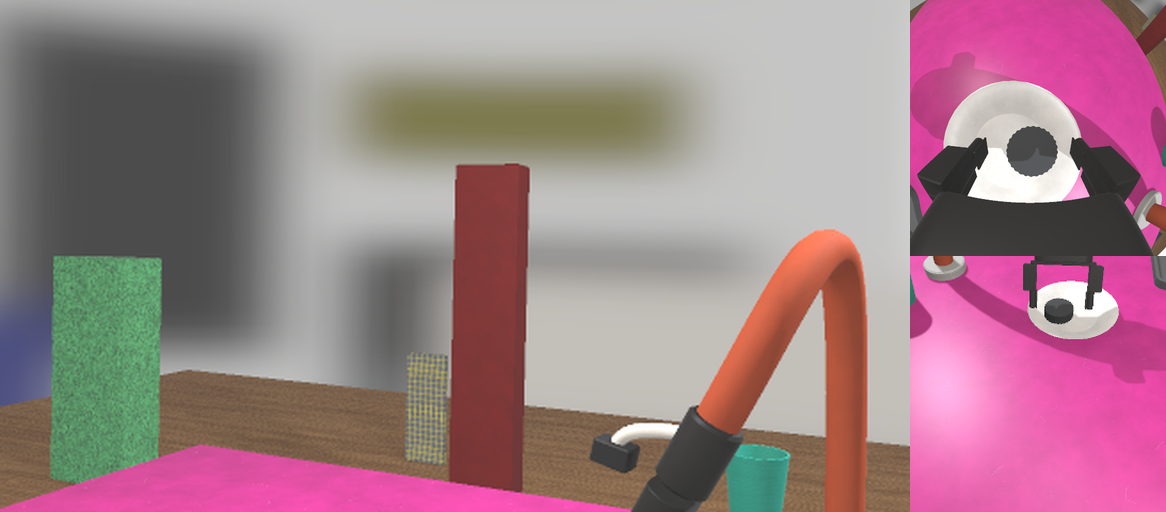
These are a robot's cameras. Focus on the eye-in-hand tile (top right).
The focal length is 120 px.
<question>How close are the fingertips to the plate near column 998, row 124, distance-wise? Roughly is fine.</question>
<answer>approximately 5 centimetres</answer>
